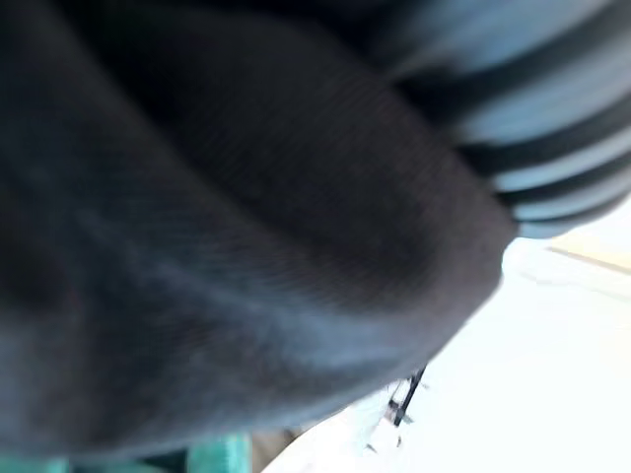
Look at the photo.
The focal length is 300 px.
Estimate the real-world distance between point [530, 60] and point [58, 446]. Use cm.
approximately 12.3 cm
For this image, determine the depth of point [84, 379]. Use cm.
approximately 6.1 cm
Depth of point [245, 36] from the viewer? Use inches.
approximately 2.2 in
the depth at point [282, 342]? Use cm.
approximately 6.8 cm
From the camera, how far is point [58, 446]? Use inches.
approximately 2.5 in
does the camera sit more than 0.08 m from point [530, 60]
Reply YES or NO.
NO
